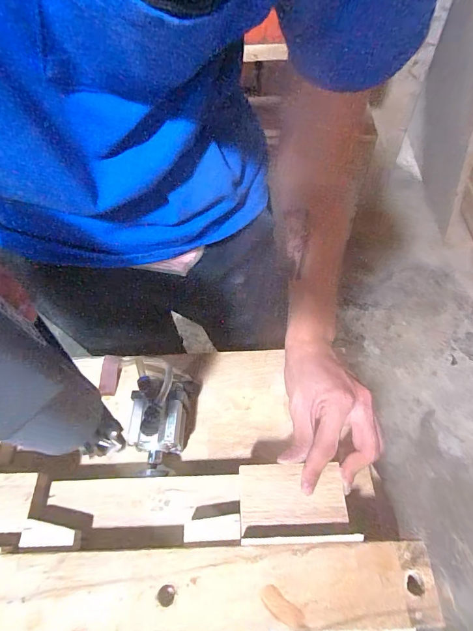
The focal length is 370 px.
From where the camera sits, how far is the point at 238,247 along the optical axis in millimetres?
495

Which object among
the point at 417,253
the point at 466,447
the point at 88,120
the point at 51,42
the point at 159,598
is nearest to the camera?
the point at 51,42

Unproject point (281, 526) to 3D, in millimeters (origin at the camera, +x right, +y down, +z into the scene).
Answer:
(39, 186, 322)

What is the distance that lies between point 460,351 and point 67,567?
157.1 centimetres

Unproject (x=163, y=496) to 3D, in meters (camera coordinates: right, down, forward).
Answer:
(-0.072, 0.179, 0.362)

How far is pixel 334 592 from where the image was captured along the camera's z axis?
28.6 centimetres

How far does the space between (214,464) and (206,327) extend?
17.3 centimetres

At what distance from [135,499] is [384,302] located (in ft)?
5.491

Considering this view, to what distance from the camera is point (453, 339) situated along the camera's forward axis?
1.508 m

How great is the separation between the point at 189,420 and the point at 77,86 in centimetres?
34.6

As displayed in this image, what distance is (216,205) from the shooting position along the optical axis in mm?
372

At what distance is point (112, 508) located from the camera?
35.6 cm

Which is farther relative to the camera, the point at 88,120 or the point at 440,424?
the point at 440,424

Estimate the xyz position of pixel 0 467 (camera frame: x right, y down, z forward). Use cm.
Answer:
(-26.5, 17.0, 41.0)

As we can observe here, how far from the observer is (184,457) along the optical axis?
42.0 centimetres

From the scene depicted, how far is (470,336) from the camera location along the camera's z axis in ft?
4.789

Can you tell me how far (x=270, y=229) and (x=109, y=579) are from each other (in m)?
0.406

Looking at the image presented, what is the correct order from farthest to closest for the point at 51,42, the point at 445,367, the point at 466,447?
the point at 445,367 > the point at 466,447 > the point at 51,42

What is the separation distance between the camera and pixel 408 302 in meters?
1.696

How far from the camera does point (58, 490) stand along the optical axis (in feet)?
1.210

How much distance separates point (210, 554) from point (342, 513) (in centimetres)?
12.0

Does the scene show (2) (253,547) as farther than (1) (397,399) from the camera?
No

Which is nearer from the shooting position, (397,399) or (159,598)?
(159,598)
